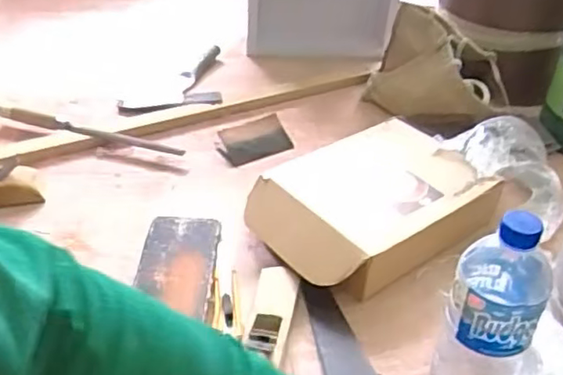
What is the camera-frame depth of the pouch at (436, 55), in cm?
102.9
